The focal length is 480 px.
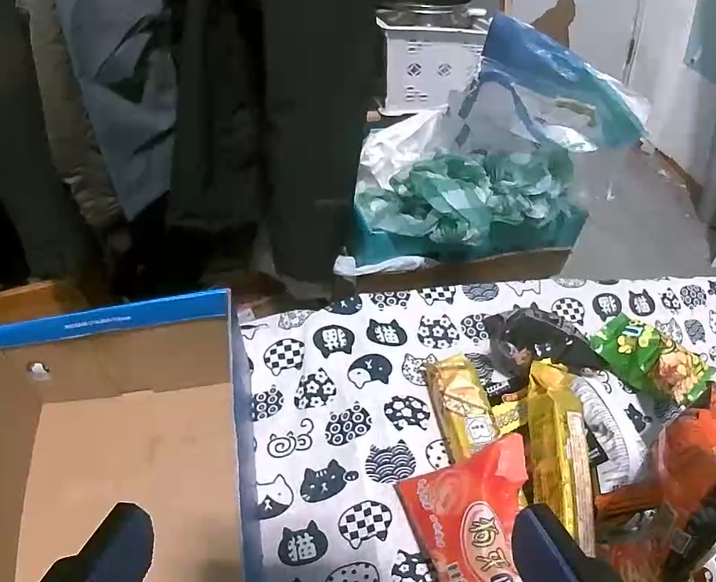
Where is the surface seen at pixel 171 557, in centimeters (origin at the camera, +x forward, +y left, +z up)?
(29.6, 13.8, -19.3)

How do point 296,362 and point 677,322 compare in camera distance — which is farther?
point 677,322

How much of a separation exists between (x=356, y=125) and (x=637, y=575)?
1.645 feet

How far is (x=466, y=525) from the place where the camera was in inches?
10.07

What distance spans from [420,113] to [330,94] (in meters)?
0.271

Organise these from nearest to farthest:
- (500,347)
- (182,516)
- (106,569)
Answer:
(106,569), (182,516), (500,347)

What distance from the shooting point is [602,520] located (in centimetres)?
29.0

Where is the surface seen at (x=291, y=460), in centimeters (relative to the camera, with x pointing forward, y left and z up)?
(36.4, 5.3, -13.5)

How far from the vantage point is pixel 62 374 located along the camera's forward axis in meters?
0.366

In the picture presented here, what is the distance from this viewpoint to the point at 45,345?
338 millimetres

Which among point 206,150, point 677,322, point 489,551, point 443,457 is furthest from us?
point 206,150

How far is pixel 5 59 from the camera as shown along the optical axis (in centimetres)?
42.1

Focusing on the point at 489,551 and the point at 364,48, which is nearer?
the point at 489,551

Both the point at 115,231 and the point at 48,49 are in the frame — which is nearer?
the point at 48,49

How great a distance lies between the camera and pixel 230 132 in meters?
0.612

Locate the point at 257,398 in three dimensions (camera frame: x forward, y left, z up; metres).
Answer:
(0.405, 0.088, -0.093)

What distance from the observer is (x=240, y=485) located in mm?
236

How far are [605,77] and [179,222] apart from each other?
0.580m

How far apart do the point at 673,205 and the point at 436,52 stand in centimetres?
116.5

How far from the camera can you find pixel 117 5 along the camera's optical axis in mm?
439

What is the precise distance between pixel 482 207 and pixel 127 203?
0.448 meters

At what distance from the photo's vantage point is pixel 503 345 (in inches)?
15.83

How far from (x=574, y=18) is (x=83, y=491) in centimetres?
191.2
